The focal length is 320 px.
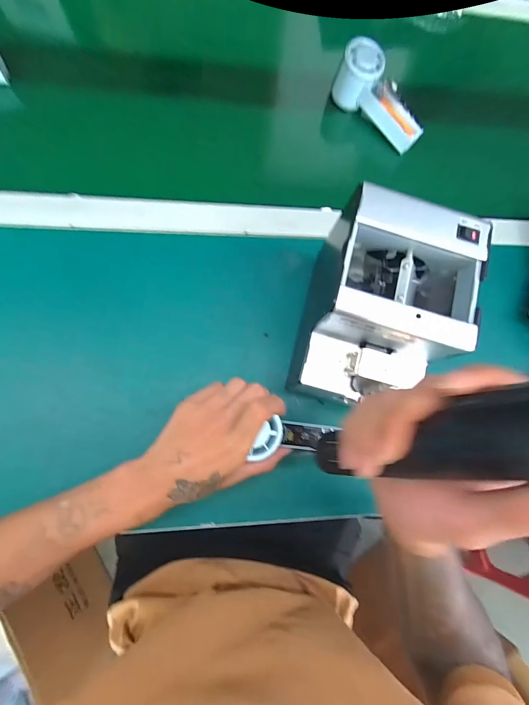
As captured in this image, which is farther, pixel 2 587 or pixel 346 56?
pixel 346 56

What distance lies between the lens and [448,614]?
0.870ft

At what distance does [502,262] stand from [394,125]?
0.254 m

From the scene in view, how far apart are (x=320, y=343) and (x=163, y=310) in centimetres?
49.1

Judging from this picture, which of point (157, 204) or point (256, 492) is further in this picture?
point (157, 204)

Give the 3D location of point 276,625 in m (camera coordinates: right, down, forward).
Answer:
(0.012, 0.285, 0.332)

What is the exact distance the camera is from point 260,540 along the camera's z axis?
0.523m

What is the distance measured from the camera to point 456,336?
26.3cm

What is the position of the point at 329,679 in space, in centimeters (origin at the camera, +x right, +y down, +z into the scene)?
(5.3, 26.6, 25.9)

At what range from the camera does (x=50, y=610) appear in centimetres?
70.0

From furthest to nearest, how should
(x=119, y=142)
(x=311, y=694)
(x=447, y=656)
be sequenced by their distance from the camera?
1. (x=119, y=142)
2. (x=447, y=656)
3. (x=311, y=694)

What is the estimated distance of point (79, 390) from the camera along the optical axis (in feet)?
3.056

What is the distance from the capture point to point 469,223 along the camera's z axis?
11.06 inches

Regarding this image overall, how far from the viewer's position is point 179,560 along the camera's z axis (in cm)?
46.4

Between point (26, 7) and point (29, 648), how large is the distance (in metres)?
1.247

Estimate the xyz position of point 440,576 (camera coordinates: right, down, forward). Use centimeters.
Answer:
(13.3, 16.9, 24.1)

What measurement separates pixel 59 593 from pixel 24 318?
63.6 centimetres

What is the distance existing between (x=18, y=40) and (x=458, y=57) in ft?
2.798

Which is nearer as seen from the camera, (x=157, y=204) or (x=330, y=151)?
(x=157, y=204)

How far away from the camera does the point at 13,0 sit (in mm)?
571

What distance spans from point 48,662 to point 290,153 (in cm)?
121.8

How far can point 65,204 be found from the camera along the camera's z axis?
40.0cm

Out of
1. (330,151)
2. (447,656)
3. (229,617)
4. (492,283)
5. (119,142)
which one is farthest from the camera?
(119,142)
